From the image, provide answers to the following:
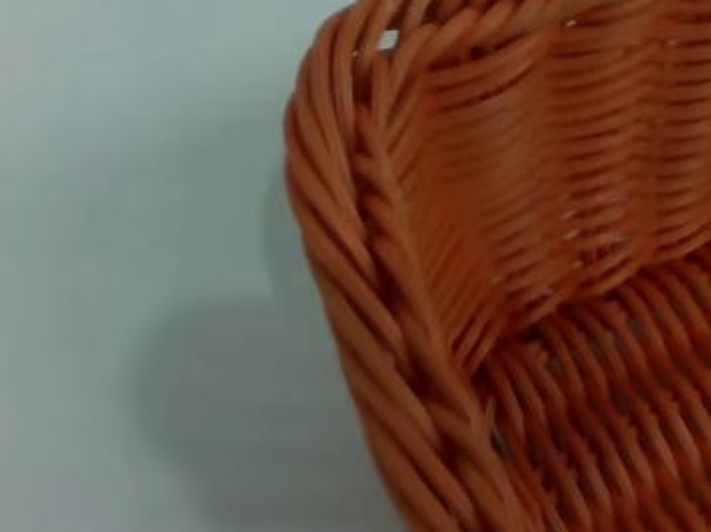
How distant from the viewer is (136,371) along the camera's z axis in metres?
0.31

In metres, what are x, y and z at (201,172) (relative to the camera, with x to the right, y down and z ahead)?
(-0.041, -0.025, 0.326)

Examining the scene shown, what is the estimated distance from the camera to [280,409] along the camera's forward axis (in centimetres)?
30.7

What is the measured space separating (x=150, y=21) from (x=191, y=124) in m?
0.03

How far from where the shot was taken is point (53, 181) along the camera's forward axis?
0.32m

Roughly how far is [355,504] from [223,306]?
60 mm

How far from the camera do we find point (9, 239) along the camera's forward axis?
1.038 feet

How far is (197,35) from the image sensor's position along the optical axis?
0.34 metres

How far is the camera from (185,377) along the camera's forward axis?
308 mm

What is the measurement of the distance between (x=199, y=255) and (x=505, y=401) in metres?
0.09

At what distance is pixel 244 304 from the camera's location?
0.32m

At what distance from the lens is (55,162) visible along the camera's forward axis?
32.4 centimetres

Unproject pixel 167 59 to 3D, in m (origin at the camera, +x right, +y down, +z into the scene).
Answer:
(-0.051, -0.056, 0.336)

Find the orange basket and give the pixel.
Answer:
(665,357)

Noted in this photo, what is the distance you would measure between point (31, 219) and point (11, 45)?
52 mm
